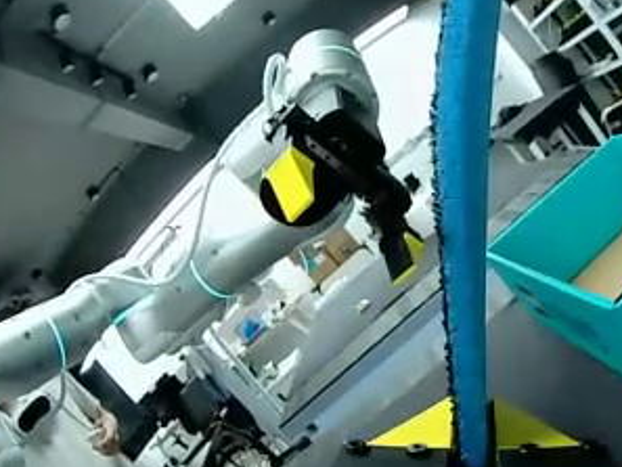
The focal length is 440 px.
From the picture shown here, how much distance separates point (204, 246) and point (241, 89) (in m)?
4.628

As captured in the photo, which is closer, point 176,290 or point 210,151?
point 176,290

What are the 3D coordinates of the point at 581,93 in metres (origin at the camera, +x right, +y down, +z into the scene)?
(1.998, -1.126, 2.799)

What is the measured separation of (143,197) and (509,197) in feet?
15.350

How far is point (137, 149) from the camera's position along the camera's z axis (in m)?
5.093

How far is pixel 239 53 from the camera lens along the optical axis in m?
4.866

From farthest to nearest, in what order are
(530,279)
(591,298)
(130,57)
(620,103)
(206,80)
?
(206,80), (130,57), (620,103), (530,279), (591,298)

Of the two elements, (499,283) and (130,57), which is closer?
(499,283)

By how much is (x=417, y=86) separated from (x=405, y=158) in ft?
3.533

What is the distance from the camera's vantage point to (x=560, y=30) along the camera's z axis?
3.910m

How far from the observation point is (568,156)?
1.246 metres

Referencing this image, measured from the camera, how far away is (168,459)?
4718 millimetres

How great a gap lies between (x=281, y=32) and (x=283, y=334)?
10.794ft

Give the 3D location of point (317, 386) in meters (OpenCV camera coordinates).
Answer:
(-0.002, 0.455, 1.287)

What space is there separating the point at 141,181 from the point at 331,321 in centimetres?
396.4

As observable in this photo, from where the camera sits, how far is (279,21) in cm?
477.1

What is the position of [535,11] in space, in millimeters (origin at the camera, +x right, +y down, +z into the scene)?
(2324, -2582, 4064)

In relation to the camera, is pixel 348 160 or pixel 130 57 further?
pixel 130 57

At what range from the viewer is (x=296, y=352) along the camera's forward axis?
2967 mm

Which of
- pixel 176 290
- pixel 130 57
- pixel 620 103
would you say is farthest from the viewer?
pixel 130 57

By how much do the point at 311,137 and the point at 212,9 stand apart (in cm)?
235.5

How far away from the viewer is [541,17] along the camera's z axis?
12.159ft

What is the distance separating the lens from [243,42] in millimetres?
4741
